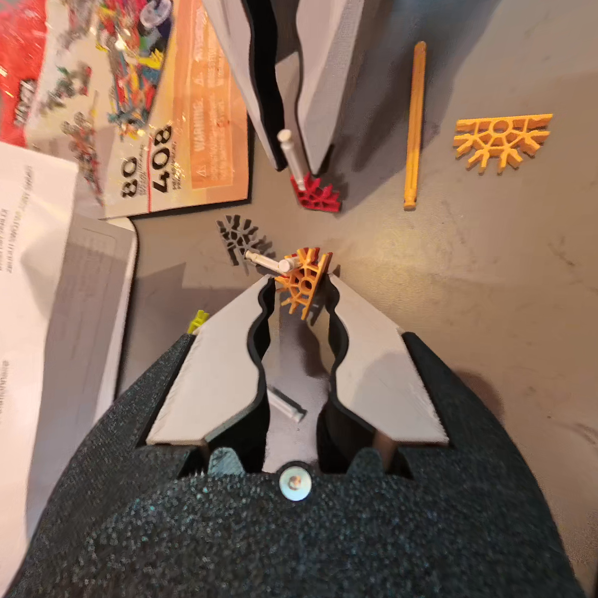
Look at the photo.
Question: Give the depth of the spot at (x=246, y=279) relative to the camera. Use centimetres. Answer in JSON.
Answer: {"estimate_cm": 18.2}

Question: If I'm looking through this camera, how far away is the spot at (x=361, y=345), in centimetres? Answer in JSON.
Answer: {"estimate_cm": 8.9}

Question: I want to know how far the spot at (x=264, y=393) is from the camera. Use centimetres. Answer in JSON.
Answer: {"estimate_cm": 7.3}

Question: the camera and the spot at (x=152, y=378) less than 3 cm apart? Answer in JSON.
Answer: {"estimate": false}

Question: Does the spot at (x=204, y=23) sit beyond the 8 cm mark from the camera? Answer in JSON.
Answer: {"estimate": true}

